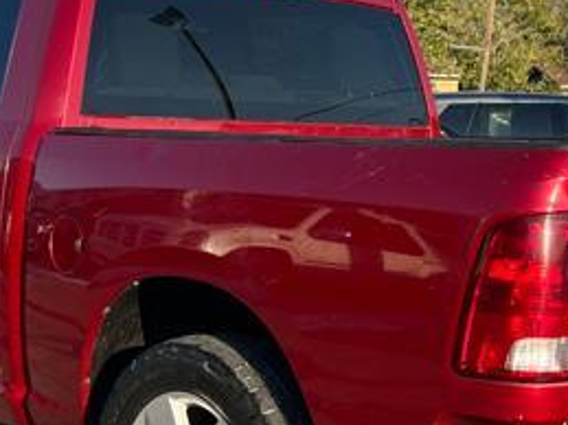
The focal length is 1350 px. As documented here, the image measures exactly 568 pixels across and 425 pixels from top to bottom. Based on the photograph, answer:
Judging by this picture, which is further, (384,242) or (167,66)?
(167,66)

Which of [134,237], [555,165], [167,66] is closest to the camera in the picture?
[555,165]

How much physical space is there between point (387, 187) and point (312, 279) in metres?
0.31

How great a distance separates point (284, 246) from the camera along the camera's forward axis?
10.9 feet

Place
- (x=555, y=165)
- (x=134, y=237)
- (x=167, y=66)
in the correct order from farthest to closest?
(x=167, y=66) → (x=134, y=237) → (x=555, y=165)

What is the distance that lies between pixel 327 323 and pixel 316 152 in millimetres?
423

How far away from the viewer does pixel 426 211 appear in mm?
3029

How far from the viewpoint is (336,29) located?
498 cm

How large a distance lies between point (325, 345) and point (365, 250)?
0.27m

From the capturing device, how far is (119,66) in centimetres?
432

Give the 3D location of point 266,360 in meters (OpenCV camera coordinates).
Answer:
(-0.05, 0.39, 3.52)

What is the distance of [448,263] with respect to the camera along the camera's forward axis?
9.77 ft

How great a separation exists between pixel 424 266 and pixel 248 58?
179cm

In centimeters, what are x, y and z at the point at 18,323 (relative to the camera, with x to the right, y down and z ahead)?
(-81, 34, 413)

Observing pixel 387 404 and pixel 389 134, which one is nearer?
pixel 387 404

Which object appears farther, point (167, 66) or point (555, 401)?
point (167, 66)

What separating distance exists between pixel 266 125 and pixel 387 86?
0.72 meters

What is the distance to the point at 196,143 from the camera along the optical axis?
3.63 meters

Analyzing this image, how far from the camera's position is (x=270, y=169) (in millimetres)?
3390

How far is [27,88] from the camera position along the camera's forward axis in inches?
166

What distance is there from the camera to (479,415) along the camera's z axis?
2968 millimetres

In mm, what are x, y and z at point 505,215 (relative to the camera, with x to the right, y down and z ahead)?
(474, 7, 2896)

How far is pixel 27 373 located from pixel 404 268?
1.57 metres
